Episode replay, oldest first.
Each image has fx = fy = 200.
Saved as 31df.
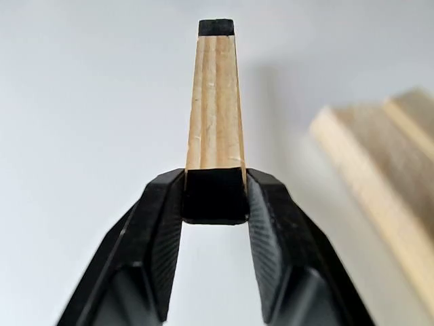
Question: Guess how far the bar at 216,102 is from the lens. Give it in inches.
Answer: 4.6 in

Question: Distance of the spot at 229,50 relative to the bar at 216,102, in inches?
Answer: 1.9 in

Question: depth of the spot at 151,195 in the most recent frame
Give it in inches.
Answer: 2.7 in

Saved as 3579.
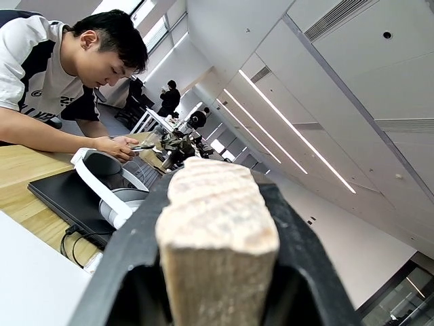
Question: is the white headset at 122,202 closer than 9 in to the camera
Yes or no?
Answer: No

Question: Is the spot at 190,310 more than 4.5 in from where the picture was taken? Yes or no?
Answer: No

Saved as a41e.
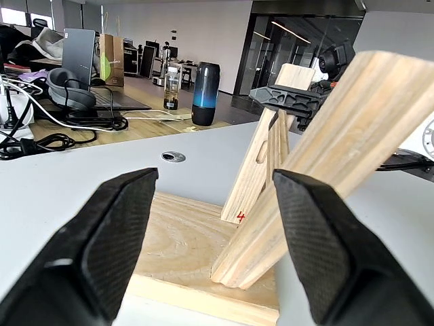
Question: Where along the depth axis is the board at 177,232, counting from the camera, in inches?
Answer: 9.9 in

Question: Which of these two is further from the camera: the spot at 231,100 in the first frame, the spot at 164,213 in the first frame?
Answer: The spot at 231,100 in the first frame

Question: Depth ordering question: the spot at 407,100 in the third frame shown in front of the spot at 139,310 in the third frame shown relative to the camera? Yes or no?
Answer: Yes

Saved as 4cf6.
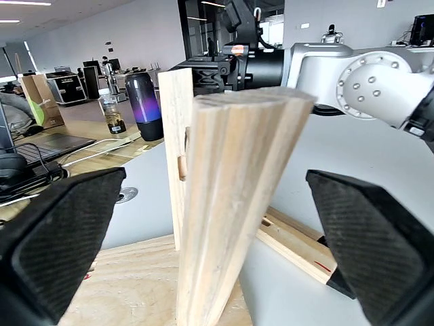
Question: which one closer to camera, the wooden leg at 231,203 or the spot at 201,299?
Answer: The wooden leg at 231,203

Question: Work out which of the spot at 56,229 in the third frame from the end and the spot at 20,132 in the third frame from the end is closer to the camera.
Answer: The spot at 56,229 in the third frame from the end

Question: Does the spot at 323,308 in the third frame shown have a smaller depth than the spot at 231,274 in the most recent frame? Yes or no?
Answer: Yes

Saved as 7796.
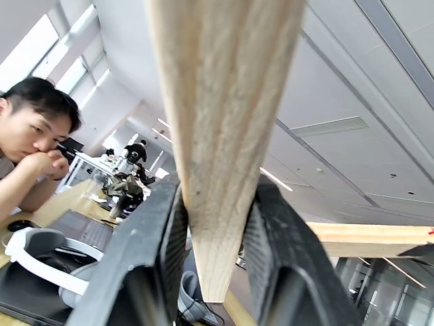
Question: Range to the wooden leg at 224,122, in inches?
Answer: 2.0 in

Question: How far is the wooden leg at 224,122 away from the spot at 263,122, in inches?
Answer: 0.4 in

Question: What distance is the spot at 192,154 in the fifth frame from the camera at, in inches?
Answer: 2.2 in

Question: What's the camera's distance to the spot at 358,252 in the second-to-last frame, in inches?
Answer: 2.5 in

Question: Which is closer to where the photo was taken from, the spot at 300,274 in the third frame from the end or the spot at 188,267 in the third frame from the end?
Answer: The spot at 300,274 in the third frame from the end

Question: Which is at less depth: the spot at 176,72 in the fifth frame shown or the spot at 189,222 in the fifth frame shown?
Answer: The spot at 176,72 in the fifth frame shown

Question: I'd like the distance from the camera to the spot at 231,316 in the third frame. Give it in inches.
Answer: 7.7 in

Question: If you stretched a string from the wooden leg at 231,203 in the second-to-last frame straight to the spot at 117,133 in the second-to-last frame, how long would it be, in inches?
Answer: 34.7 in

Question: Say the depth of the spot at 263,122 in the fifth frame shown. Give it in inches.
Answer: 2.0 in

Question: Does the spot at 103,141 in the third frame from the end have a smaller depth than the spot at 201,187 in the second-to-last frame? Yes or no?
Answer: No

